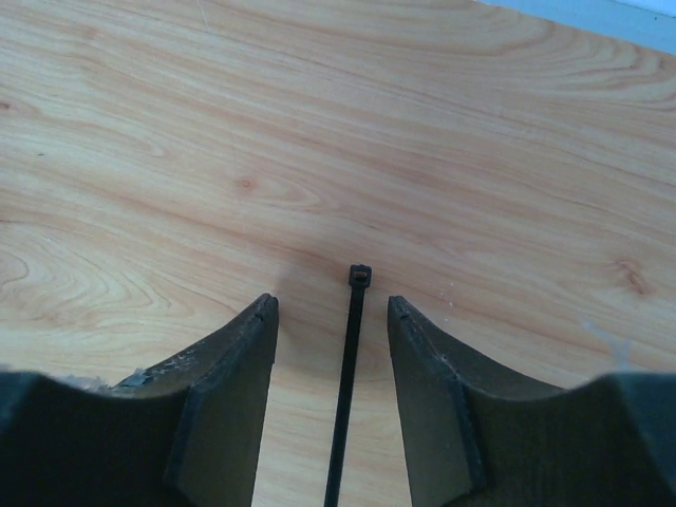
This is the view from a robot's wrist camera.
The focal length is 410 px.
Input: how far apart the surface at [223, 248] and the surface at [157, 236]
(Unit: centimetres)
Output: About 2.6 cm.
Input: how far apart the surface at [209, 225] and the surface at [40, 151]
(Unit: centimetres)
Output: About 7.5 cm.
Input: how far apart the surface at [380, 307] and the surface at [99, 17]
(Unit: centimetres)
Output: About 16.1 cm.
Input: Compute the depth of the surface at [380, 307] in camera coordinates. (Unit: centimetres)
Output: About 15.4 cm.
Input: For this image, determine the depth of the surface at [521, 98]. (Unit: centimetres)
Output: About 15.8 cm.
Input: How far is the surface at [99, 17] from where the picture was taken, in centimetres?
Output: About 16.4 cm.
Input: What depth would a depth sensor at the camera report for the surface at [209, 225], in centimetres?
Output: About 15.7 cm.
